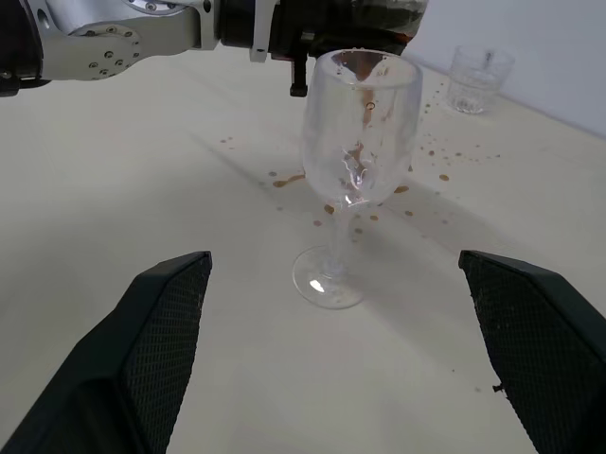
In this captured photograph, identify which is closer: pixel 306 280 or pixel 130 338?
pixel 130 338

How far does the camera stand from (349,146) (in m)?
0.204

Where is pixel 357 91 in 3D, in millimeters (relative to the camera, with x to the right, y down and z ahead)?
(28, -69, 186)

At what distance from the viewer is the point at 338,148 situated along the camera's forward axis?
20.7 cm

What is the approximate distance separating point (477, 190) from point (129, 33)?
0.371 metres

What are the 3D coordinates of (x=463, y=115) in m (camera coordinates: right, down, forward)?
(0.244, -0.171, 0.561)

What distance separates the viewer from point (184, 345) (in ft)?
0.266

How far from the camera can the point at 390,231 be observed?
0.362m

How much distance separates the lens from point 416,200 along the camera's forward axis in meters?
0.401

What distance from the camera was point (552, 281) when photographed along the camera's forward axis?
0.075m

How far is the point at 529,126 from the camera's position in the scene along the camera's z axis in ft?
1.823

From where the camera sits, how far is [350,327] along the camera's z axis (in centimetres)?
28.1

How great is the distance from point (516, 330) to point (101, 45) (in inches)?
10.92

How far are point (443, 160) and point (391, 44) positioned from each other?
22.8 centimetres

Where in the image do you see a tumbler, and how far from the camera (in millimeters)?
(478, 78), 542 millimeters

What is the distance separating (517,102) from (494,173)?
0.242 metres

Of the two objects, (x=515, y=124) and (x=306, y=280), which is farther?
(x=515, y=124)

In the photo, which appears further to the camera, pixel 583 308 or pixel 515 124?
pixel 515 124
